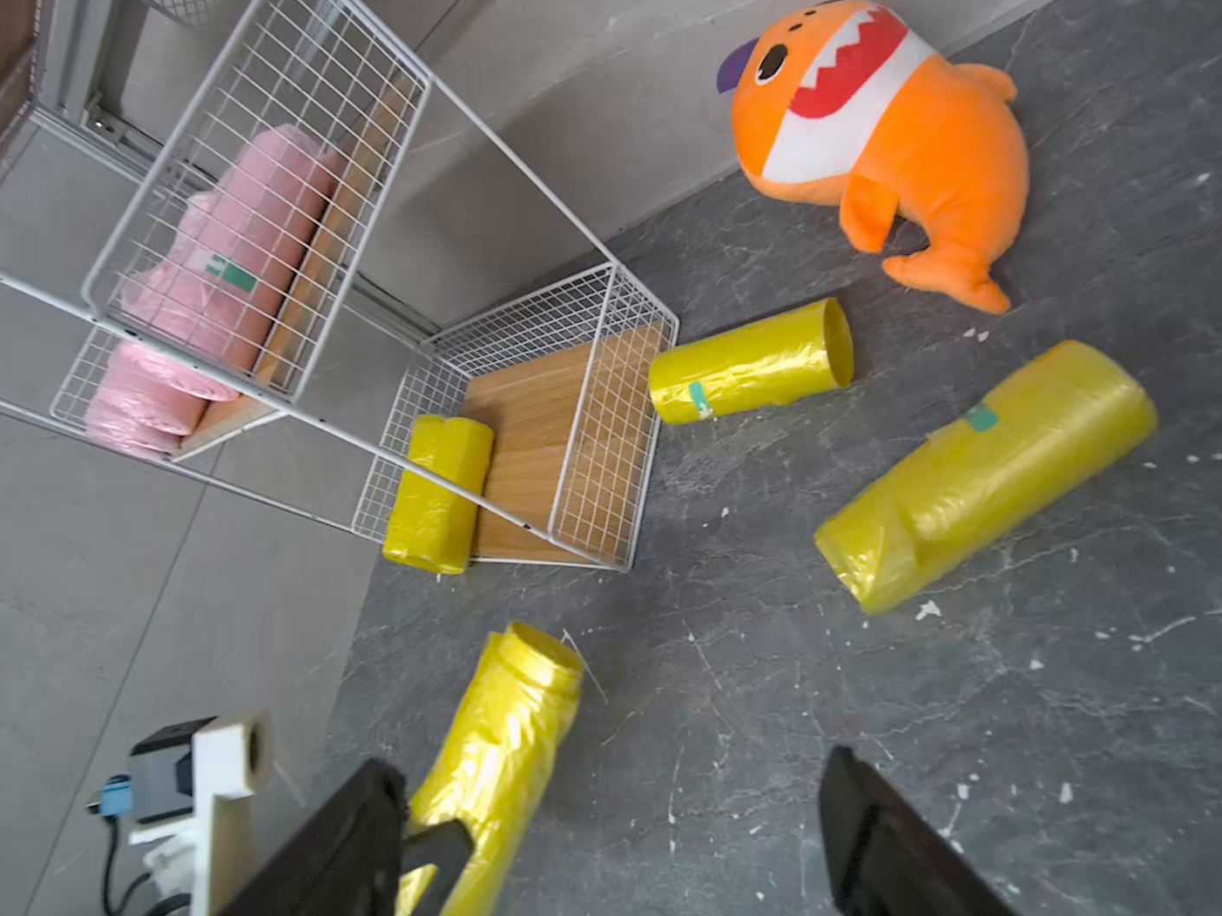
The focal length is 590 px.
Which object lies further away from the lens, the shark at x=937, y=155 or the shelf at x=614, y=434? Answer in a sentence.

Looking at the shark at x=937, y=155 and the shelf at x=614, y=434, the one further back is the shelf.

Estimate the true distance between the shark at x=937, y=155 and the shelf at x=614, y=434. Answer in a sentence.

The shelf at x=614, y=434 lies at a distance from the shark at x=937, y=155 of about 27.0 centimetres.

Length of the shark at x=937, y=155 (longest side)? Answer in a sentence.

The estimate for the length of the shark at x=937, y=155 is 19.1 centimetres.

